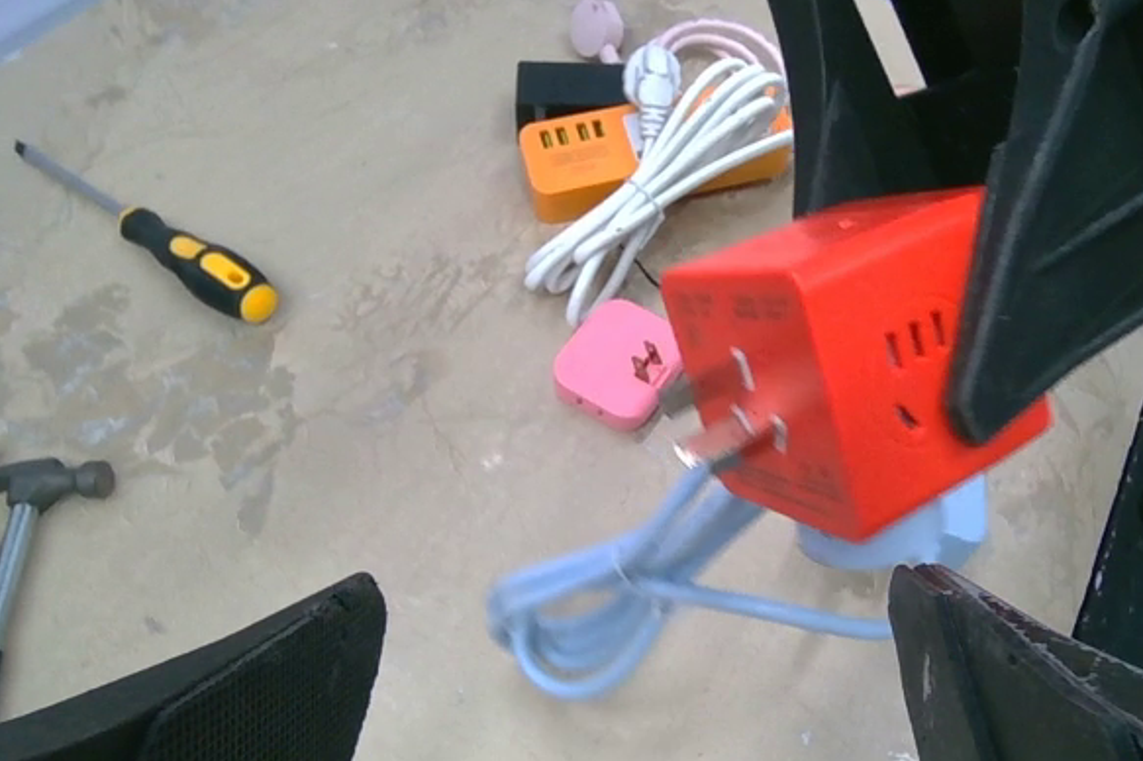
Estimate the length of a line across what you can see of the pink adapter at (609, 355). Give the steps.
Physical size ≈ 5.6 cm
Edge pixels: (575, 333), (662, 391)
Apparent size = √((662 − 575)² + (391 − 333)²) = 105 px
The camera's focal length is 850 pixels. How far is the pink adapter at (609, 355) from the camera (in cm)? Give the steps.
Distance from the camera = focal length × physical size / apparent size = 850 × 5.6 / 105 = 45.3 cm
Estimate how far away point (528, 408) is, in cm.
43.8
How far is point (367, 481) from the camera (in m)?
0.408
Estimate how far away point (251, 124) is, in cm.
50.9
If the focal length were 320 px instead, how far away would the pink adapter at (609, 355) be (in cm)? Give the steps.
Distance from the camera = focal length × physical size / apparent size = 320 × 5.6 / 105 = 17.1 cm
